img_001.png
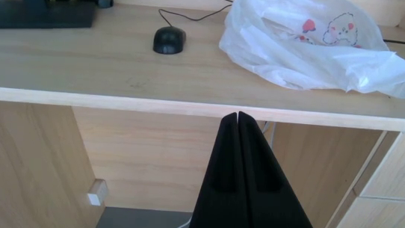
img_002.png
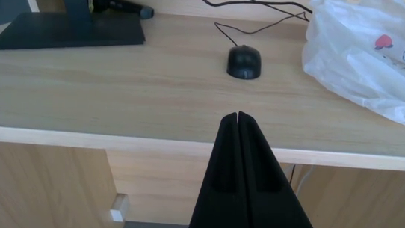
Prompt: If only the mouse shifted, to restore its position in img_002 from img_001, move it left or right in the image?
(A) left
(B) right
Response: B

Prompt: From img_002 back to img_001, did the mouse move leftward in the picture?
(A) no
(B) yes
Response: B

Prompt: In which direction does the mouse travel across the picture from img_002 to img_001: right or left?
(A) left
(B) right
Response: A

